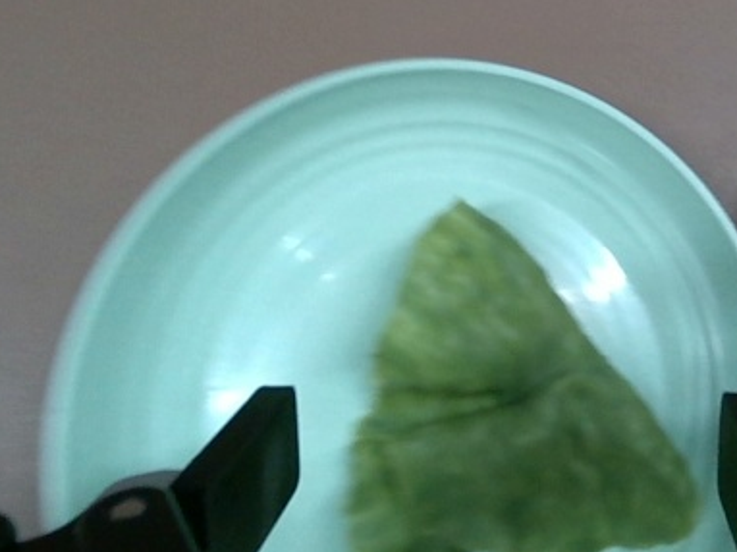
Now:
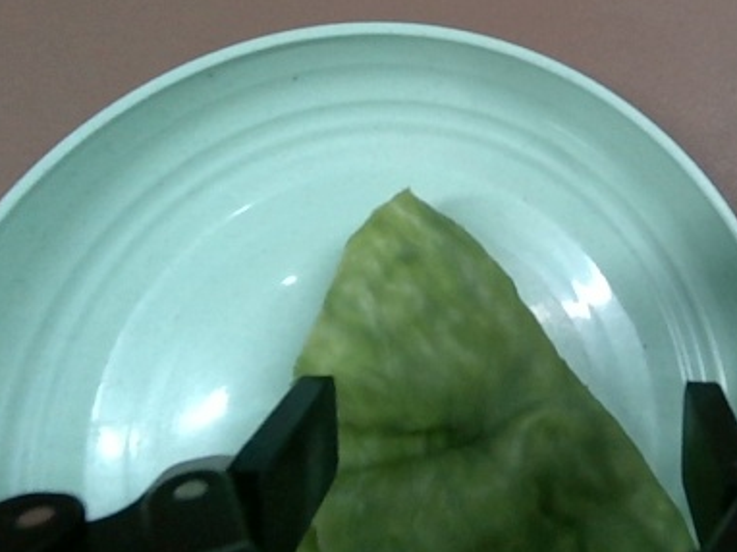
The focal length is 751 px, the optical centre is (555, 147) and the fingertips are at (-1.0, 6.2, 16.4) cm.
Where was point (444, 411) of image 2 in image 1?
[494, 376]
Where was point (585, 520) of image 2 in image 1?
[607, 462]
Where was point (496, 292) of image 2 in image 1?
[534, 281]
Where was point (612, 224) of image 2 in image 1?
[626, 223]
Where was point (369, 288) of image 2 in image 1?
[434, 279]
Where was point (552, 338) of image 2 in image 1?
[577, 318]
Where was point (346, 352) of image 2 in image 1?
[418, 330]
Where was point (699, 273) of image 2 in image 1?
[698, 264]
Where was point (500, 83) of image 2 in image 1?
[532, 108]
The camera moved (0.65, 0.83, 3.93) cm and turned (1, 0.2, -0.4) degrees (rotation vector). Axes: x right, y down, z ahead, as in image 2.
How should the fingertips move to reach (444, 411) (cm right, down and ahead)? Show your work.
Same point in image 1: (494, 376)
Lens distortion: small
Without the rotation = (494, 376) rotated by (-1, -0.2, 0.4) degrees = (489, 390)
Disparity in x = 489 - 444 = 45 px
Pixels from centre = 489 - 555 = -66 px
Depth = (focal length * move right - pixels from centre * move ahead) / disparity = (751 * 0.65 - (-66) * 3.93) / 45 = (488.15 - (-259.38)) / 45 = 747.53 / 45 = 16.6 cm
Right of the camera = (x - centre x) * depth / focal length = (444 - 555) * 16.6 / 751 = -2.5 cm
Down from the camera = (y - centre y) * depth / focal length = (411 - 147) * 16.6 / 751 = 5.8 cm
Offset = (right, down, depth) - fingertips = (-2.5, 5.8, 16.6) - (-1.0, 6.2, 16.4) = (-1.5, -0.4, 0.2) cm
Would closing now pinch that exact spot? yes
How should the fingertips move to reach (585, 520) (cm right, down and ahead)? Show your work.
Same point in image 1: (607, 462)
Lens distortion: small
Without the rotation = (607, 462) rotated by (-1, -0.2, 0.4) degrees = (602, 478)
Disparity in y = 478 - 520 = -42 px
Pixels from centre = 478 - 147 = 331 px
Depth = (focal length * move down - pixels from centre * move ahead) / disparity = (751 * 0.83 - 331 * 3.93) / (-42) = (623.33 - 1300.83) / (-42) = -677.5 / (-42) = 16.1 cm
Right of the camera = (x - centre x) * depth / focal length = (585 - 555) * 16.1 / 751 = 0.6 cm
Down from the camera = (y - centre y) * depth / focal length = (520 - 147) * 16.1 / 751 = 8.0 cm
Offset = (right, down, depth) - fingertips = (0.6, 8.0, 16.1) - (-1.0, 6.2, 16.4) = (1.6, 1.8, -0.3) cm
Would closing now pinch that exact spot? no
